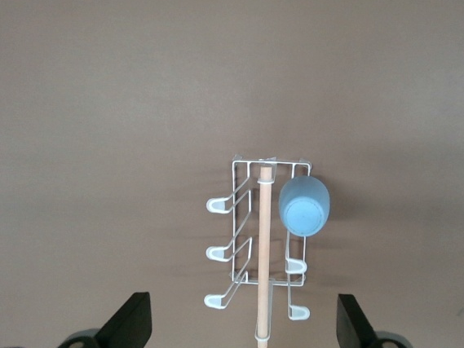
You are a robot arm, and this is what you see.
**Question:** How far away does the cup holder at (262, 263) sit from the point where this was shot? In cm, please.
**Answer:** The estimated depth of the cup holder at (262, 263) from the camera is 39.8 cm.

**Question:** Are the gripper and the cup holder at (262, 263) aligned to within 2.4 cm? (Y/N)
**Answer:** N

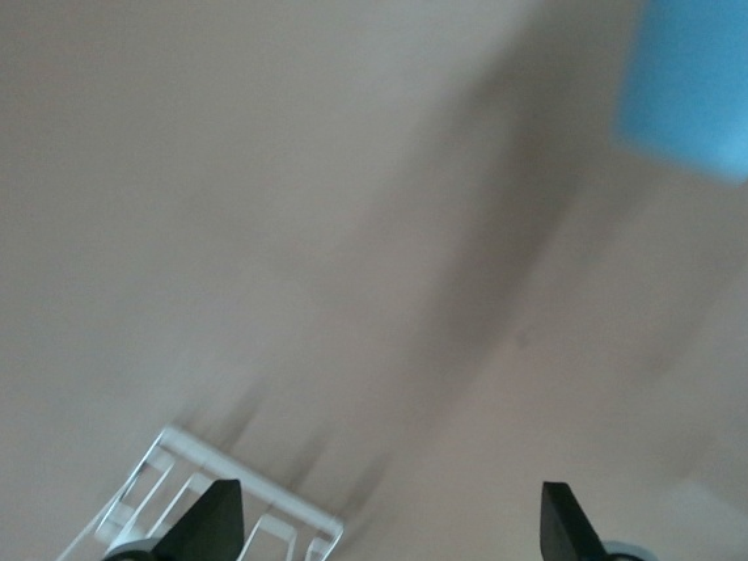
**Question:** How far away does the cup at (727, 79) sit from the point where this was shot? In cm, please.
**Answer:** The estimated depth of the cup at (727, 79) from the camera is 24.2 cm.

